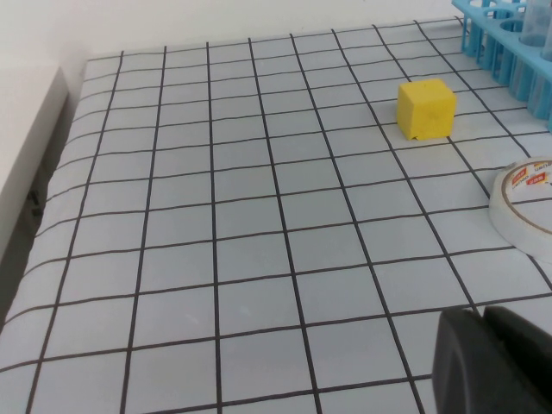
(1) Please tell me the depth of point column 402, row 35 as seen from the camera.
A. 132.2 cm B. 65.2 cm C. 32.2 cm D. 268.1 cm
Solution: B. 65.2 cm
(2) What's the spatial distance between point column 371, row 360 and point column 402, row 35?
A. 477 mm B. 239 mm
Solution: A. 477 mm
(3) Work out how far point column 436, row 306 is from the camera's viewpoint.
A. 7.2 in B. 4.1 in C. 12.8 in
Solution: C. 12.8 in
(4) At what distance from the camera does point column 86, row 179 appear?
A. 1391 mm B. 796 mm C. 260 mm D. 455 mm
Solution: D. 455 mm
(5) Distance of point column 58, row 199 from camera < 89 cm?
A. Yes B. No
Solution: A. Yes
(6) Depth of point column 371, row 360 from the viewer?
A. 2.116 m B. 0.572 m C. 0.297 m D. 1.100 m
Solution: C. 0.297 m
